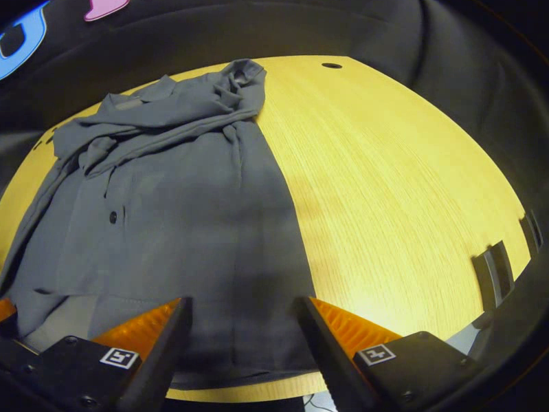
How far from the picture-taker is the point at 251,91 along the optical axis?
29.8 cm

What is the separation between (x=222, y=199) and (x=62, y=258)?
0.212 meters

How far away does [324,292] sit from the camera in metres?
0.161

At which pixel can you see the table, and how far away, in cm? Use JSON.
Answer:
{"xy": [393, 205], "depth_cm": 20.9}

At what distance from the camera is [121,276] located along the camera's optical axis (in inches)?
6.05

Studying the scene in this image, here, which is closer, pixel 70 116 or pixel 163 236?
pixel 163 236

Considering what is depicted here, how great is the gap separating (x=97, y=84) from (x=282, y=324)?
2.501 feet

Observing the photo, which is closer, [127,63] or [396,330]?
[396,330]

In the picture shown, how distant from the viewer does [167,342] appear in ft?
0.267

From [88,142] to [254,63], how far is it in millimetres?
304

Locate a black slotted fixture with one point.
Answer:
[491, 272]

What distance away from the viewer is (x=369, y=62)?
0.577 m

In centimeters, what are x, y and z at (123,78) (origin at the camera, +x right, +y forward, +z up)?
(-41.6, 42.3, 43.0)

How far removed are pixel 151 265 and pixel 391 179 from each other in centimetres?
27.0

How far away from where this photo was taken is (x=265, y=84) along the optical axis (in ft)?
1.285

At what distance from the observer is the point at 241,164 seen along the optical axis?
0.775 ft

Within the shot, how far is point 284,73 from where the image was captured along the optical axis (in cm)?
43.3

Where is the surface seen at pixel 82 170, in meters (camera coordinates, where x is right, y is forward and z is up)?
(-0.289, 0.239, 0.066)

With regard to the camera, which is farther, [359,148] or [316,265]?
[359,148]
